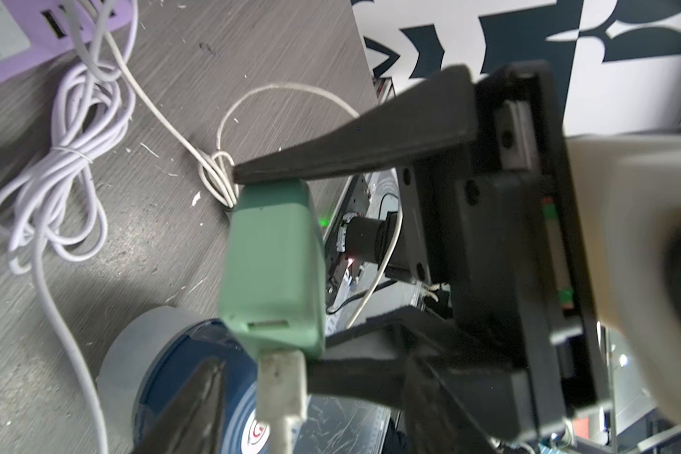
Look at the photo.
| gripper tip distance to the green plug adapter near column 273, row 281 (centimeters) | 3.4 |
